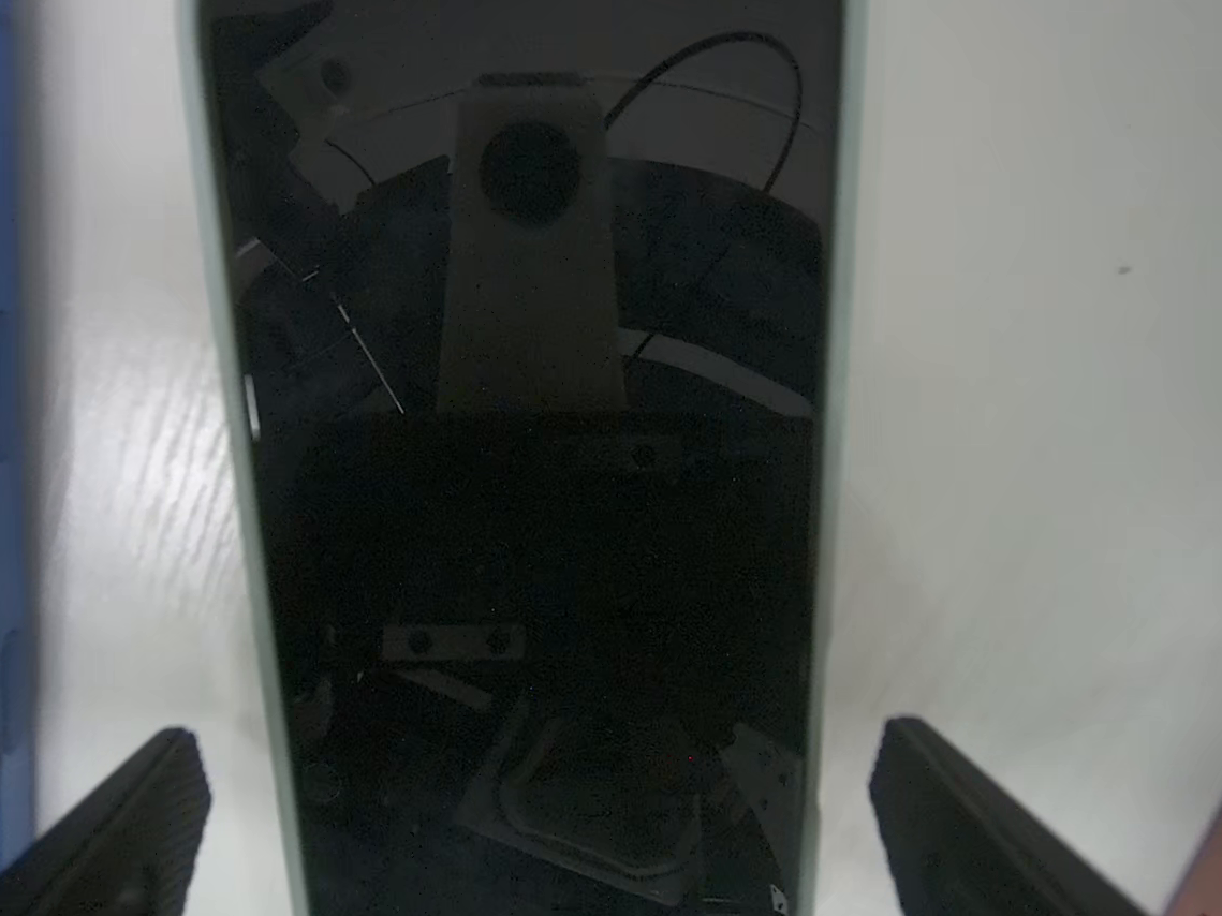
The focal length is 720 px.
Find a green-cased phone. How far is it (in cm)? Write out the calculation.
Pixel: (516, 393)
Edge pixels: (237, 444), (824, 444)
Size in the image = 824 - 237 = 587 px
Real size ≈ 7.4 cm
Distance = focal length * real size / size in the image = 720 * 7.4 / 587 = 9.1 cm
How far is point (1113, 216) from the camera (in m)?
0.09
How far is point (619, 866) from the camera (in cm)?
10.3
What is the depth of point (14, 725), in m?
0.10
